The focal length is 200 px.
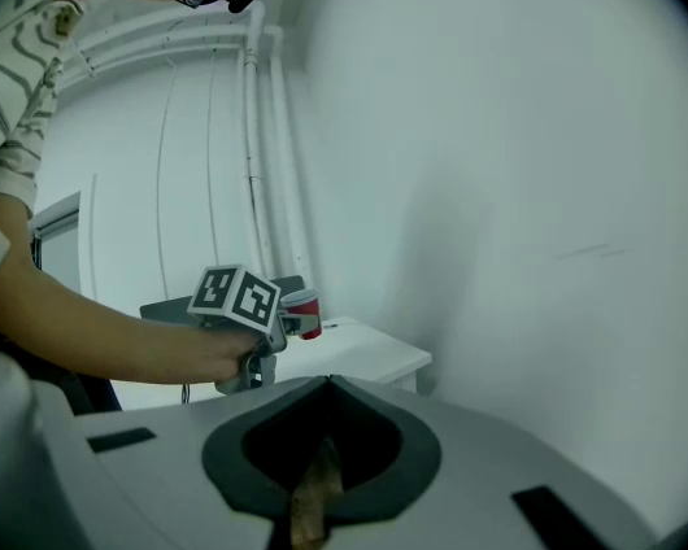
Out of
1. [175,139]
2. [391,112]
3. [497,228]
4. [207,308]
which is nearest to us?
[207,308]

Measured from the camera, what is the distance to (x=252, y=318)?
0.673 feet

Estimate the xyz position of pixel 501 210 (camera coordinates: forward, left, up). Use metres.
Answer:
(0.348, -0.330, 0.136)

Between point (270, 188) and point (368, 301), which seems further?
point (270, 188)

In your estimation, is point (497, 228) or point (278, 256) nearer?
point (497, 228)

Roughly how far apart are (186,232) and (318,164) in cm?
84.2

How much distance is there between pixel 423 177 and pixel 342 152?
528 mm

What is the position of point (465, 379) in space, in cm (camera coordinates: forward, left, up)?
(47.8, -35.1, -29.3)

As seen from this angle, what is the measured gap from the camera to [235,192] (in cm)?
93.1

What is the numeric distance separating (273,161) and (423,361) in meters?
1.200

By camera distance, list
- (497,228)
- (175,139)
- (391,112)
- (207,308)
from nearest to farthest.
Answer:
(207,308) < (497,228) < (391,112) < (175,139)

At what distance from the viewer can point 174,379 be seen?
0.148 metres

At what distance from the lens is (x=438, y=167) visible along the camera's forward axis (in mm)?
465

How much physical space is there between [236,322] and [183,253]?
3.158 feet

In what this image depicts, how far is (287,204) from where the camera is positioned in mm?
965

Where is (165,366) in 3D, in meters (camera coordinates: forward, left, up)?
(0.141, 0.178, -0.091)

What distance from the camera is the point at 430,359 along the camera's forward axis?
0.462 m

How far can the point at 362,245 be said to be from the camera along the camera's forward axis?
855 millimetres

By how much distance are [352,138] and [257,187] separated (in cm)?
52.3

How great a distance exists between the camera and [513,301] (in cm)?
35.2

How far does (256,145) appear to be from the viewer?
36.40 inches

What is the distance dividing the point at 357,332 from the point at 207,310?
617 mm

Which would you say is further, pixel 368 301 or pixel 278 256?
pixel 278 256
